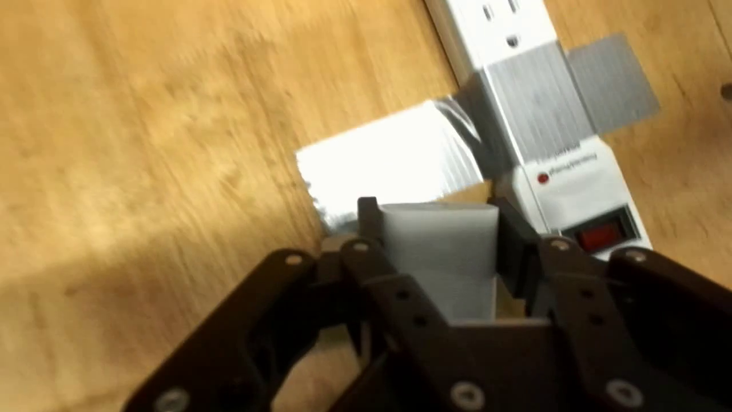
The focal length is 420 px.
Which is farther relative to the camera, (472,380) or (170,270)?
(170,270)

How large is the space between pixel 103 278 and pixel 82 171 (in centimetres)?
5.2

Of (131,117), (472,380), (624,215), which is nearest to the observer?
(472,380)

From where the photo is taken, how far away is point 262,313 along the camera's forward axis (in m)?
0.094

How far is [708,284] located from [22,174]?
271 mm

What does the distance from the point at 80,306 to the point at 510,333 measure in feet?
0.641

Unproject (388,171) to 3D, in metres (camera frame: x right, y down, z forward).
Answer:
(0.010, -0.018, 0.209)

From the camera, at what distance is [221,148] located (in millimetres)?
205

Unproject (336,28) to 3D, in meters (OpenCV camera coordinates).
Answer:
(-0.016, -0.091, 0.213)

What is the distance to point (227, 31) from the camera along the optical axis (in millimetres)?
209

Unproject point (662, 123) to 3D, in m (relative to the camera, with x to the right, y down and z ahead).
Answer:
(0.155, -0.045, 0.221)

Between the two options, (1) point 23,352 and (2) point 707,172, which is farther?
(2) point 707,172

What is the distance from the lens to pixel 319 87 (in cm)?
21.1

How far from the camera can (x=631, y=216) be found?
0.589ft

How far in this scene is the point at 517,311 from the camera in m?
0.208

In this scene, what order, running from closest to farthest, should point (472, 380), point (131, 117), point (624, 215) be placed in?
point (472, 380)
point (624, 215)
point (131, 117)

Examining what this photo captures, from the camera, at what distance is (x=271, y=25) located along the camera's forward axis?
0.211m

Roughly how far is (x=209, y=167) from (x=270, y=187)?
0.031 m

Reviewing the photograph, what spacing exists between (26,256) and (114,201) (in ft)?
0.152

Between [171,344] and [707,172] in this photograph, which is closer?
[171,344]

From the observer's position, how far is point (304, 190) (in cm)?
20.6

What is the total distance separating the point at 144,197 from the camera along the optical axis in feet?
0.661

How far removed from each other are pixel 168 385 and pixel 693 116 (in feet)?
0.877
